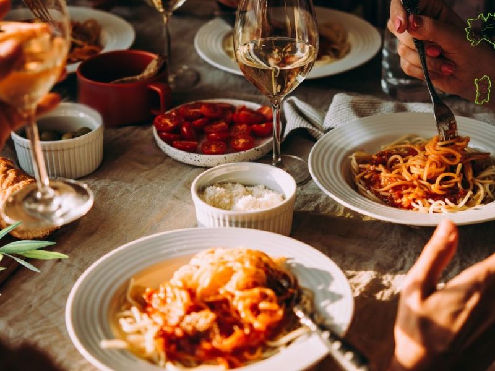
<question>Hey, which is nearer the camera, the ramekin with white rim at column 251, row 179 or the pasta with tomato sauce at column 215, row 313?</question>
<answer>The pasta with tomato sauce is closest.</answer>
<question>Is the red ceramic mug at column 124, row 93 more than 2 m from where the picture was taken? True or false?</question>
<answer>False</answer>
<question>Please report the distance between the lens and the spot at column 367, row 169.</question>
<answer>0.97 m.</answer>
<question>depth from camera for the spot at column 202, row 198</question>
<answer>Depth: 0.90 m.</answer>
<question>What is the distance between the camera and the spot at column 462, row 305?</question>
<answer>0.73 m.</answer>
